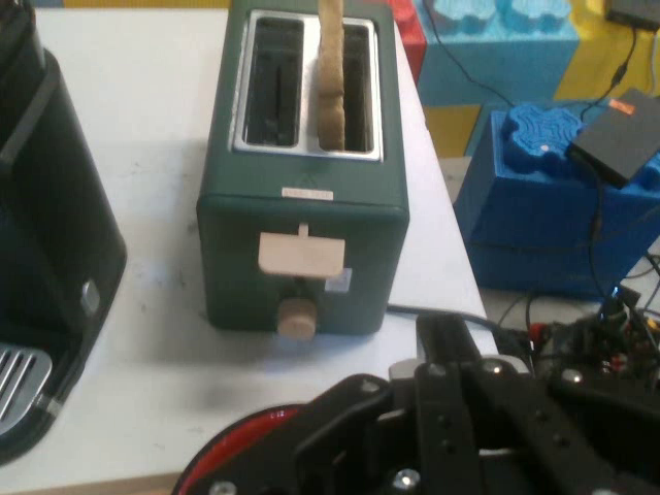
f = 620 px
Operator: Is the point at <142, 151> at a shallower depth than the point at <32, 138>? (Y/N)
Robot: N.
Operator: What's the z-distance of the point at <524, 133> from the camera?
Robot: Approx. 97.0 centimetres.
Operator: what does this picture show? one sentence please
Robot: a dark green toaster with a slice of bread sticking out of one slot sits on a white table, with a black gripper in the foreground.
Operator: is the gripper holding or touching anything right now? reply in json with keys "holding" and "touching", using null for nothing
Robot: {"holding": null, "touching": null}
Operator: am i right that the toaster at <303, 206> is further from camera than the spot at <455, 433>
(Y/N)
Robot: Y.
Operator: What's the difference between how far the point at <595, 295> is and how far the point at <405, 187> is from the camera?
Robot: Approx. 80.0 centimetres.
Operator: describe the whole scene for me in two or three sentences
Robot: a green two-slot toaster with a pale lever and knob stands on a white table, with a slice of bread in its right slot. a black machine that looks like a coffee maker is on the left, and part of a red dish with a dark rim shows at the bottom next to the black gripper. off to the right there are big blue, yellow and red plastic blocks with cables and dark electronics around them.
